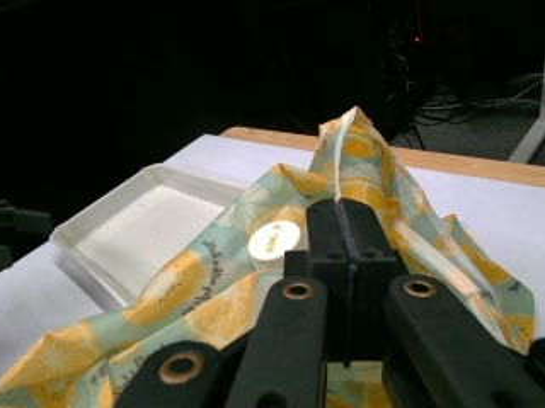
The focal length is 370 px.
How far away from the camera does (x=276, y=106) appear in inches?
68.13

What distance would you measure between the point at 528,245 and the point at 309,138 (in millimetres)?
416

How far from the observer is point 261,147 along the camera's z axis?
2.225 feet

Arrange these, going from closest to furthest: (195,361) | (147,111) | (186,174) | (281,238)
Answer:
(195,361) → (281,238) → (186,174) → (147,111)

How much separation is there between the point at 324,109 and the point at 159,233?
1.369 meters

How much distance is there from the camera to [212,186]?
1.863 ft

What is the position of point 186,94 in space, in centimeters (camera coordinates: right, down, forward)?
(-32.4, -42.0, 144.4)

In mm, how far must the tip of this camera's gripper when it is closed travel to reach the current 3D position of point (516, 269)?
289

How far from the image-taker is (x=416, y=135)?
174.7 centimetres

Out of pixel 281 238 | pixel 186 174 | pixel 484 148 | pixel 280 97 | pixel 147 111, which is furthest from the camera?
pixel 280 97

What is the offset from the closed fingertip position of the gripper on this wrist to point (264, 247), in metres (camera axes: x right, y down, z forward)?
(-0.023, 0.016, 0.082)

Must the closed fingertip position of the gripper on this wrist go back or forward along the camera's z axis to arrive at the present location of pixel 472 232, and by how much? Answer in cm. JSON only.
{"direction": "forward", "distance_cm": 25.1}

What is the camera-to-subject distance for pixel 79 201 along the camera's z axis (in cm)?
126.3

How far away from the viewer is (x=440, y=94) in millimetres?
1972

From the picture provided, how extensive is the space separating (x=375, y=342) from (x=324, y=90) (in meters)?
1.737

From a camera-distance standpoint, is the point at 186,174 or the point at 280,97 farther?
the point at 280,97

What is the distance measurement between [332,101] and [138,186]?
1269 mm

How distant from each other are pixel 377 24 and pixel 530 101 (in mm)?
800

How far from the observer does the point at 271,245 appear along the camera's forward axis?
192mm

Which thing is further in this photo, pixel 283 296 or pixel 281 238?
pixel 281 238

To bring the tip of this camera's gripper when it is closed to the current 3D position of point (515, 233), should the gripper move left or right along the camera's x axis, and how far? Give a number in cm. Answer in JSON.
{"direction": "right", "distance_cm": 21.8}

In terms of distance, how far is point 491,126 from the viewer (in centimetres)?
159.6

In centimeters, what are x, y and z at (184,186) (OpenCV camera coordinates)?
(-14.4, -3.0, 63.1)

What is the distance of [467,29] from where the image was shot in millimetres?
1432

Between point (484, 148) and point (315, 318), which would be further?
point (484, 148)

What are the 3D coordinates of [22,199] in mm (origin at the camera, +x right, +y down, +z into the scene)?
(-731, -13, 1154)

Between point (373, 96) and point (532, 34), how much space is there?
0.801 meters
